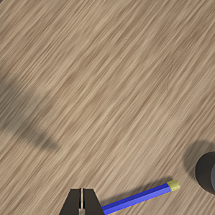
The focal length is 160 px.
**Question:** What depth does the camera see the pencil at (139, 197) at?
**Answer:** 6.1 in

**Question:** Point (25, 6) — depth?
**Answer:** 6.7 in

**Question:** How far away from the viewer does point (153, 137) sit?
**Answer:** 6.8 in

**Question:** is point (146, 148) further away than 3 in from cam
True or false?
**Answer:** true

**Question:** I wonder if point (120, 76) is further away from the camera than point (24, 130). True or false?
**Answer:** true

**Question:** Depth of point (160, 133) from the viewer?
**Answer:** 6.9 in

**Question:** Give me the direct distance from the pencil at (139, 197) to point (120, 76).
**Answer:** 4.7 in

